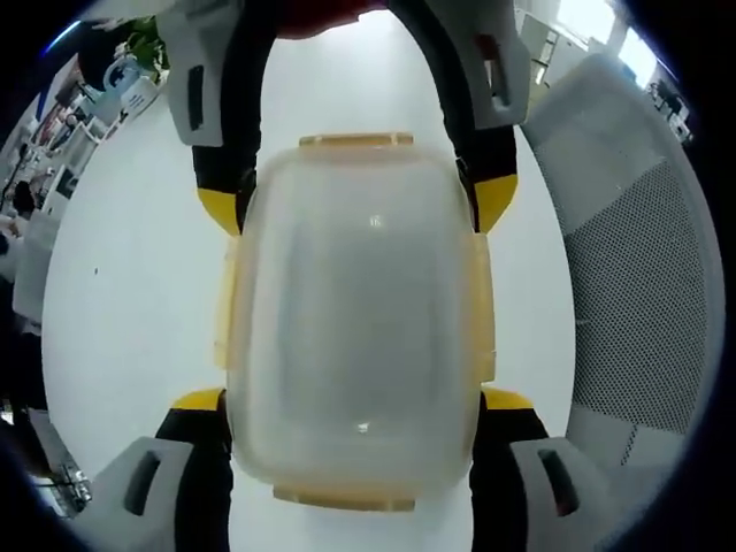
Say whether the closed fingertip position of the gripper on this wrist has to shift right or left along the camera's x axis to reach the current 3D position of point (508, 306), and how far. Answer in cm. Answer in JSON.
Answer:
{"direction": "right", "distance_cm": 11.1}

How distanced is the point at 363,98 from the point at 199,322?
29.3 centimetres

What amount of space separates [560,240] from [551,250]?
0.060 feet

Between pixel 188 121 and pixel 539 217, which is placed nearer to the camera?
pixel 188 121

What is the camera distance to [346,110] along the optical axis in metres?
0.223

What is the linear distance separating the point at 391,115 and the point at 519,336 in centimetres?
24.1

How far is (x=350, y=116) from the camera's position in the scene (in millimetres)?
219

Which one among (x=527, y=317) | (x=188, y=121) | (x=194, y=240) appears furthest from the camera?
(x=194, y=240)

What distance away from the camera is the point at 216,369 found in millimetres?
165

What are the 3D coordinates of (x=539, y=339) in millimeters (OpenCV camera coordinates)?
(136, 47, 148)

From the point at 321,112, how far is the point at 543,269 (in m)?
0.275

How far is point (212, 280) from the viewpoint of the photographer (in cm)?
18.4

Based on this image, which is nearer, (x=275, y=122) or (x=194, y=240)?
(x=194, y=240)

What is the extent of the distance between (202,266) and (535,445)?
0.255 m

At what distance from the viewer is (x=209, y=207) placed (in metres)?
0.099

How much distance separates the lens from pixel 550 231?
0.552ft

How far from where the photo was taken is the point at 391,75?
0.243 m

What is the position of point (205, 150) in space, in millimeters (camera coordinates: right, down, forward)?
(-63, -51, 72)

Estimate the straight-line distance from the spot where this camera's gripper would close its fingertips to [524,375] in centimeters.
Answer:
12.7

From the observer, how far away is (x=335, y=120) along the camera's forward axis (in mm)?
219

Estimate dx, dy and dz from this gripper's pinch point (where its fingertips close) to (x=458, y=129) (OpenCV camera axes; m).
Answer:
(0.036, -0.103, -0.055)

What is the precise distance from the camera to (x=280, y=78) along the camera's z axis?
0.877 feet

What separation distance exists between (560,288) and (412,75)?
12.40 inches

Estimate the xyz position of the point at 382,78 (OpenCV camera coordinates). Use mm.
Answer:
(25, -265, 242)

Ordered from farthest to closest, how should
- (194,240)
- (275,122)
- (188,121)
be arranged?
1. (275,122)
2. (194,240)
3. (188,121)

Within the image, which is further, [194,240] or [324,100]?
[324,100]

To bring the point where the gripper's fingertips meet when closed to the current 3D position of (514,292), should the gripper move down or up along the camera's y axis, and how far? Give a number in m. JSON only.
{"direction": "up", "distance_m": 0.040}
